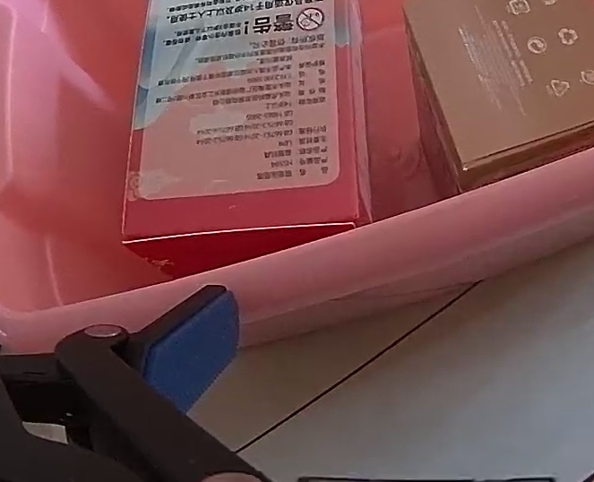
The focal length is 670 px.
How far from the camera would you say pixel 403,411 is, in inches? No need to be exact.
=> 12 inches
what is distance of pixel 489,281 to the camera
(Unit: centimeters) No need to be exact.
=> 30 centimeters
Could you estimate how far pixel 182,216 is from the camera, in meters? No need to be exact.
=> 0.19 meters
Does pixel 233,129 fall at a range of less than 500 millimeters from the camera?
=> yes
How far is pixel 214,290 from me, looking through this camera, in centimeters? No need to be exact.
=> 14 centimeters
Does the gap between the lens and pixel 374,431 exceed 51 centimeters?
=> no
